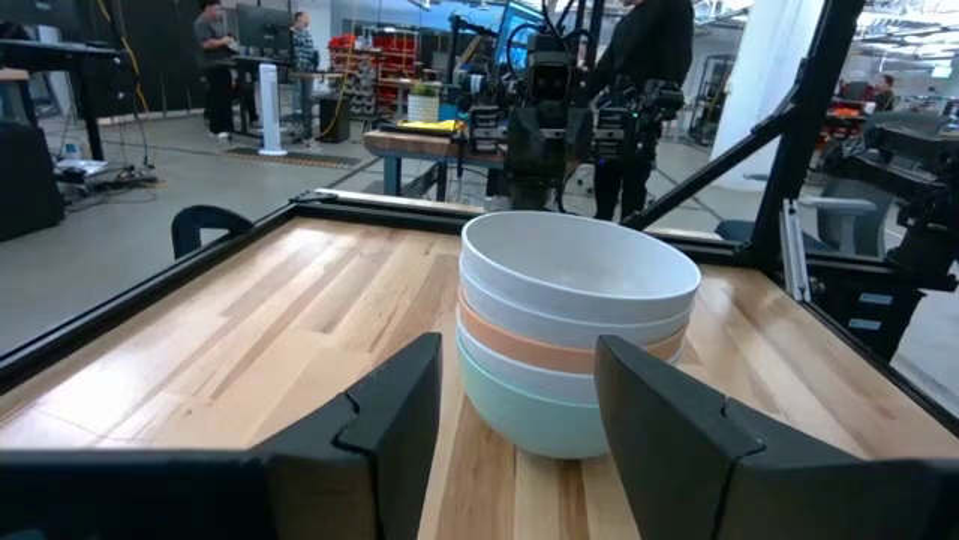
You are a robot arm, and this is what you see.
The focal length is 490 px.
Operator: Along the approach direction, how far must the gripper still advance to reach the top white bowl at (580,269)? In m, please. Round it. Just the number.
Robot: 0.25
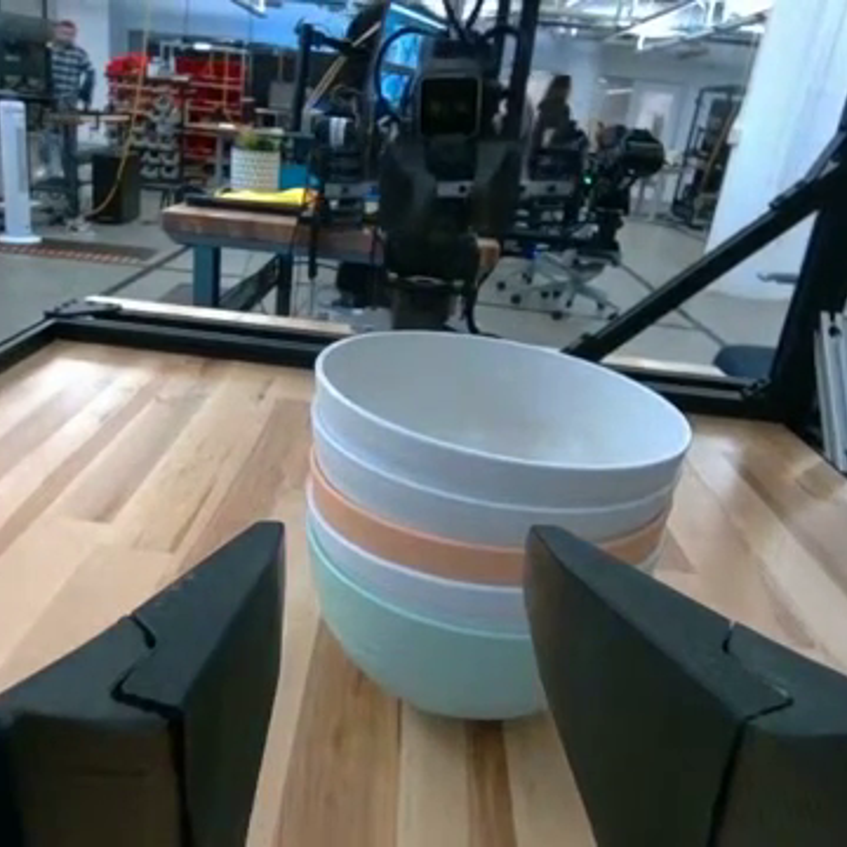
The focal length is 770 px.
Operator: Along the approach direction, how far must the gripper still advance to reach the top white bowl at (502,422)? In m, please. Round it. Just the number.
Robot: 0.25
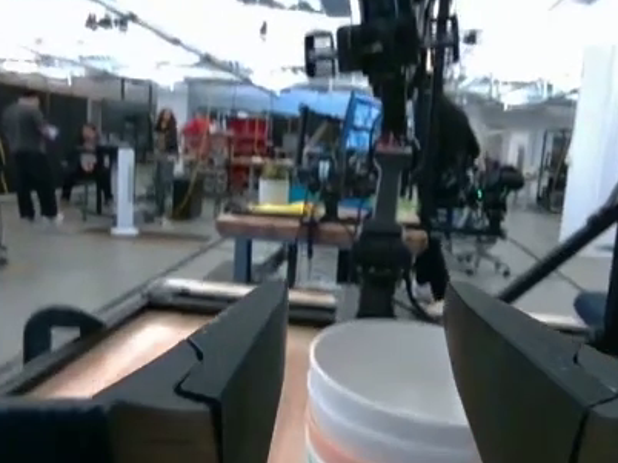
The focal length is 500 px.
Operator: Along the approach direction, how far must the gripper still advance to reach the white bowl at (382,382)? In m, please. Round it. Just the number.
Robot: 0.22
